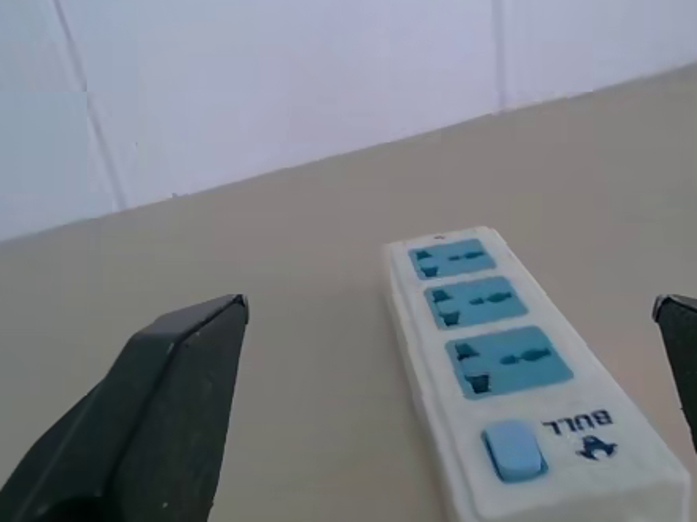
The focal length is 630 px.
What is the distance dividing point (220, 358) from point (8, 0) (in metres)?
0.447

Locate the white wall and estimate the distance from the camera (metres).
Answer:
(278,32), 0.514 metres

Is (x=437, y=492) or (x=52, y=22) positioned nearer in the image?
(x=437, y=492)

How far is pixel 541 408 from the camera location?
0.170 m

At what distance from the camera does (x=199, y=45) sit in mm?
494

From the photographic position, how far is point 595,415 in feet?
0.541

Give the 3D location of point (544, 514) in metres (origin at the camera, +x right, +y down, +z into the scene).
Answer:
(0.046, 0.060, 0.143)

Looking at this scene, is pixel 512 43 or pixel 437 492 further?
pixel 512 43

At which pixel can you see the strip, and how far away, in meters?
(517,394), 0.178 meters

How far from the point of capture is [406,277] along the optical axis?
0.846 ft

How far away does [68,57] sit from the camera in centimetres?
46.1

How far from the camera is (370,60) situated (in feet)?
1.826

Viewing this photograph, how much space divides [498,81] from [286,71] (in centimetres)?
22.5

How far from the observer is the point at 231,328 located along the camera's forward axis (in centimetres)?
9.5

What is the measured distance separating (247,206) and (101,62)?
153mm

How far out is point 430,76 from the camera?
589 millimetres

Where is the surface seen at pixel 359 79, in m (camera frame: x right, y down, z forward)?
(0.011, -0.161, 0.559)

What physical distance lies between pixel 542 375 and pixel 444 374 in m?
0.030

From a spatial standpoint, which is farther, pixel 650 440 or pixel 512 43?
pixel 512 43
